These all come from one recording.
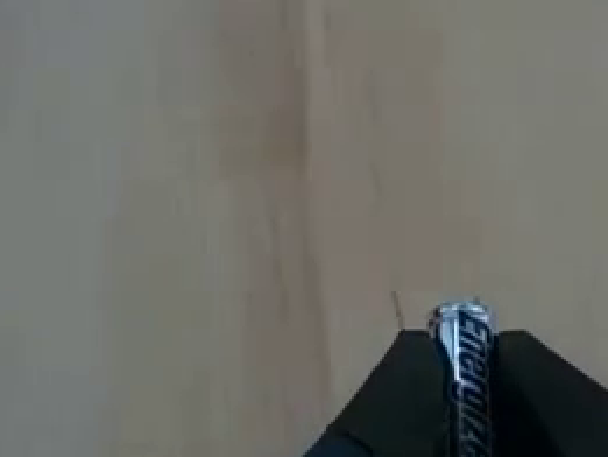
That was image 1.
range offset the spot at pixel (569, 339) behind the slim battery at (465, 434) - 3.9 centimetres.
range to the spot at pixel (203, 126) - 18.5 centimetres.
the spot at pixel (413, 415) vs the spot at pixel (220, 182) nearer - The spot at pixel (413, 415).
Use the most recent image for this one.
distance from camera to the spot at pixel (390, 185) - 16.1 centimetres.
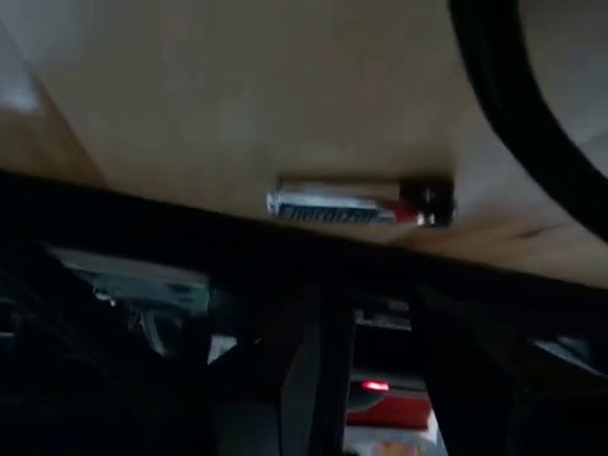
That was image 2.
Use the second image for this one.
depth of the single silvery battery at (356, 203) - 10.0 centimetres.
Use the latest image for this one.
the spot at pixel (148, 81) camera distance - 7.1 centimetres.
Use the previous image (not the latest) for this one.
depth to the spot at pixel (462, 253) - 14.6 centimetres.
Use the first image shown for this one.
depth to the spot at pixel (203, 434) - 13.6 centimetres.
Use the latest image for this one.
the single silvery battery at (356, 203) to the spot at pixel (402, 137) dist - 2.8 centimetres.
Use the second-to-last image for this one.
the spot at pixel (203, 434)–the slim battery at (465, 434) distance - 6.0 centimetres.
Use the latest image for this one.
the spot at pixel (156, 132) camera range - 8.8 centimetres.
